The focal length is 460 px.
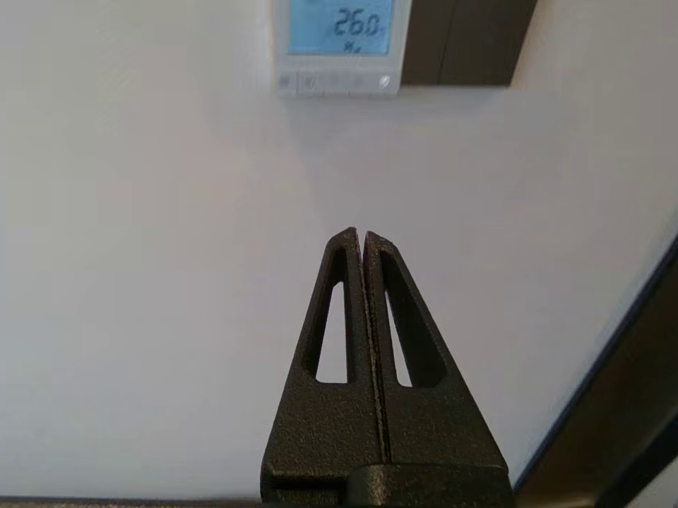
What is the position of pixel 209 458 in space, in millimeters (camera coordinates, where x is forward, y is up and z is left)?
(542, -248, 157)

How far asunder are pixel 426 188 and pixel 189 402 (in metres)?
0.325

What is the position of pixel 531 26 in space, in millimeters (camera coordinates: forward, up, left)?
(308, 151, -127)

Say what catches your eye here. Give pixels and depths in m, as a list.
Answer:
- panel (341,46): 0.279 m

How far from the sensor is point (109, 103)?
0.285 meters

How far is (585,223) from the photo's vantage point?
42.9cm

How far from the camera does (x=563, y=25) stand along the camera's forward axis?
0.312 m

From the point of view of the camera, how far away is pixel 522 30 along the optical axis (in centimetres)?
29.8

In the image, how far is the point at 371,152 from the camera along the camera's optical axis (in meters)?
0.341

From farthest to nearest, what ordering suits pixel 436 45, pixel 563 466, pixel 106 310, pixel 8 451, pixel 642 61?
pixel 563 466 > pixel 8 451 > pixel 106 310 > pixel 642 61 > pixel 436 45

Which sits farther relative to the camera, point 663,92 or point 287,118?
point 663,92

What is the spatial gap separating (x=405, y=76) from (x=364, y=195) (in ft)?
0.313

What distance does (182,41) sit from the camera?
0.273m

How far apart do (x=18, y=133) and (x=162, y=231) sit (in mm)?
110

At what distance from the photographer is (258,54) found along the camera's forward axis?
290 millimetres

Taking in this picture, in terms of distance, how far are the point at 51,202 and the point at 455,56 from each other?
29.4cm

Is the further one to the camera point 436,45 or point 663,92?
point 663,92

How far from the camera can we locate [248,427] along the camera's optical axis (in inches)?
20.46
